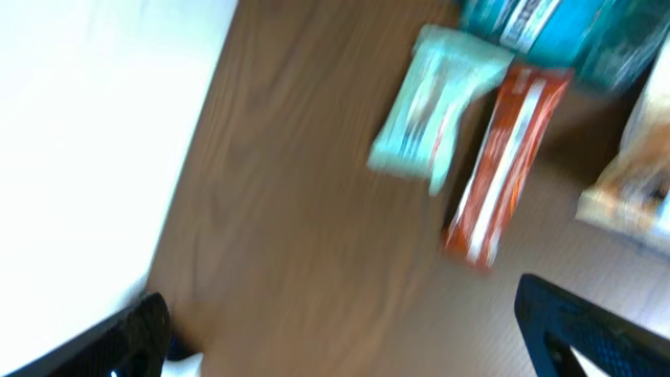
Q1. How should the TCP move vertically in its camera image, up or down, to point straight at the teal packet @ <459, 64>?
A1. Up.

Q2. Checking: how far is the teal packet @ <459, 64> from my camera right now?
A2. 29.7 cm.

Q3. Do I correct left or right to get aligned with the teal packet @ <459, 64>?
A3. Right.

